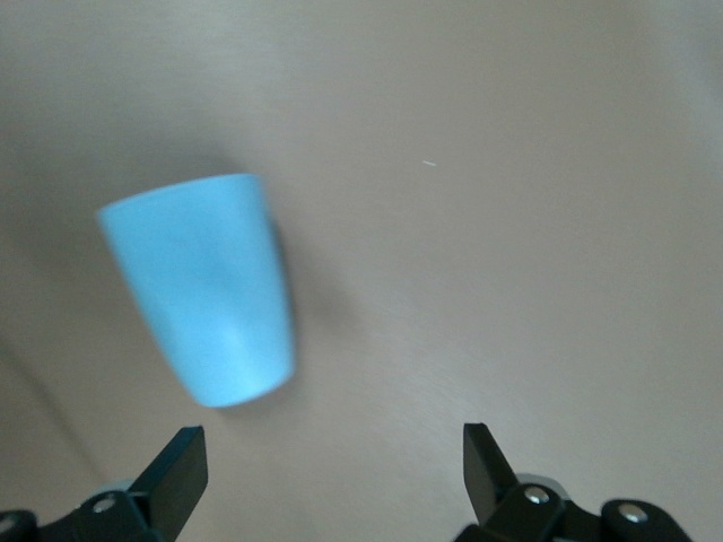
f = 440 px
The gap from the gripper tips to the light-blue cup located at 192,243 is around 10.2 cm.
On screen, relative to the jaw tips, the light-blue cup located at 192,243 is higher.
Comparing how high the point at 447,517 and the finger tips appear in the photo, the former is lower.
